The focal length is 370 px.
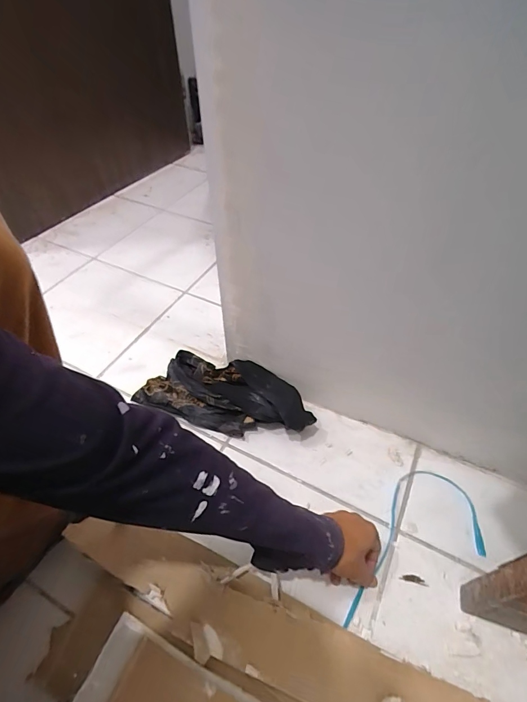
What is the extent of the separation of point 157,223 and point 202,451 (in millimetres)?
990

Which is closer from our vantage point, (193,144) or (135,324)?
(135,324)

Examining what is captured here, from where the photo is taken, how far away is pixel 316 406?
70.1 cm

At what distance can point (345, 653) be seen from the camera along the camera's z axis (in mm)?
411

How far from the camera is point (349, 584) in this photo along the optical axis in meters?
0.504

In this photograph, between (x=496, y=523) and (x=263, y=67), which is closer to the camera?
(x=263, y=67)

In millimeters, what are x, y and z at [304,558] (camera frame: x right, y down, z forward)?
(49, 246, 434)

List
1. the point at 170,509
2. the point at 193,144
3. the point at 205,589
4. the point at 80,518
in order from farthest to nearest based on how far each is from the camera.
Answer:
the point at 193,144 > the point at 80,518 > the point at 205,589 > the point at 170,509

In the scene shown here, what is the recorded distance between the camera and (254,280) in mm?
539

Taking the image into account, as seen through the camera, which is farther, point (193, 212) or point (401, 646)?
point (193, 212)

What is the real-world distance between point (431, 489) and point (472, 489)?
6.8 cm

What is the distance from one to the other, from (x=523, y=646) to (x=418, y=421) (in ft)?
1.003

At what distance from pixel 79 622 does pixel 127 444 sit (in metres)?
0.341

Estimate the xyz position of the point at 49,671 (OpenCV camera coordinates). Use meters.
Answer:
(-0.251, 0.376, 0.430)

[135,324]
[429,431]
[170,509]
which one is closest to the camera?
[170,509]

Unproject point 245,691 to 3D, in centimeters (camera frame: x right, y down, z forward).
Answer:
(-2.0, 37.6, 40.4)

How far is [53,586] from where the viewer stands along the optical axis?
50.1 cm

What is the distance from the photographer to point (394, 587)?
1.664 feet

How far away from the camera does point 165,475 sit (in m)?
0.318

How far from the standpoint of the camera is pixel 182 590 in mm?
454

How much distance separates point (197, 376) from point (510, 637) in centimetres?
59.0

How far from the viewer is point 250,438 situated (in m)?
0.648

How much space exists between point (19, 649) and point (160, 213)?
1120mm
